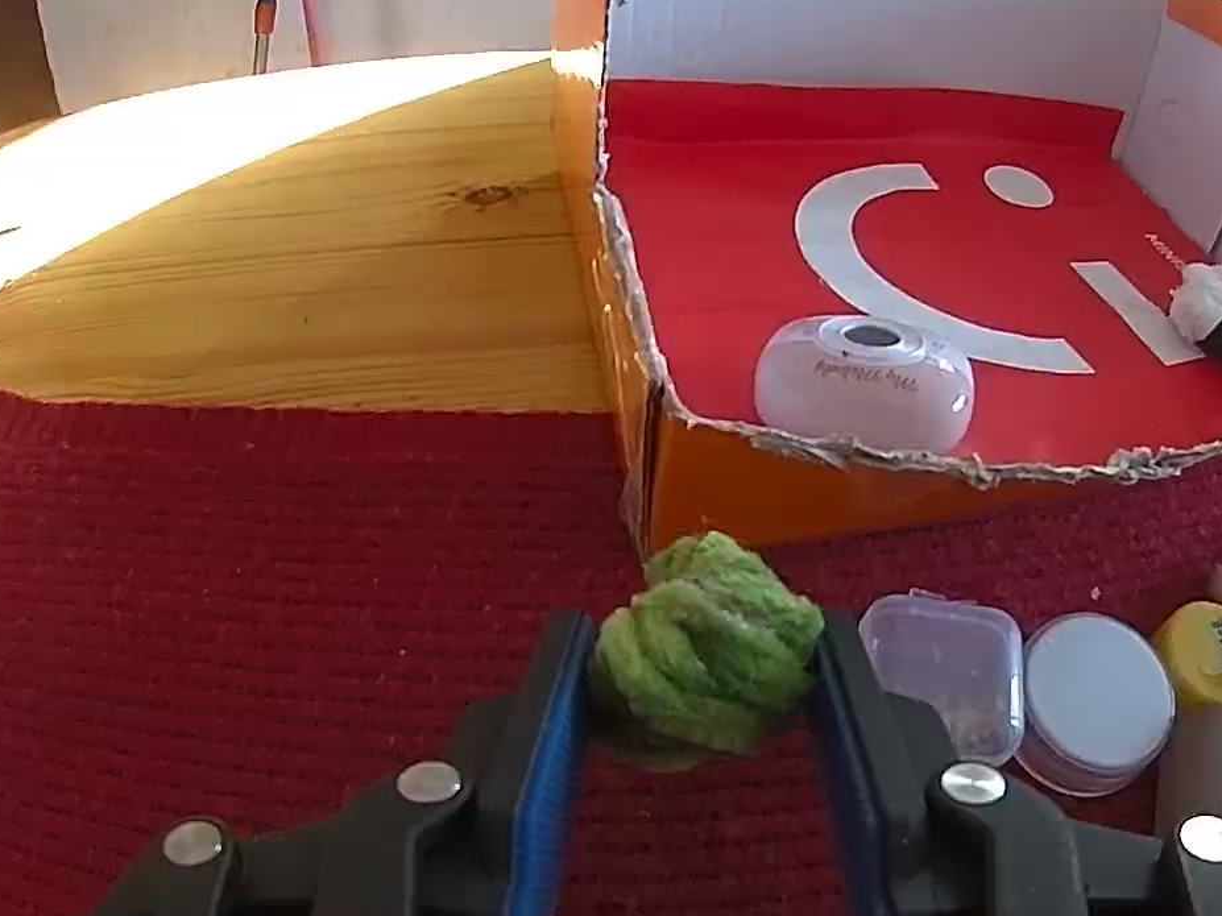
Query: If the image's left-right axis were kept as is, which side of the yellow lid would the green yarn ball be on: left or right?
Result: left
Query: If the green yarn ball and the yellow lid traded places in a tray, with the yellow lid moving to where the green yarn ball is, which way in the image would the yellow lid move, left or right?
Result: left
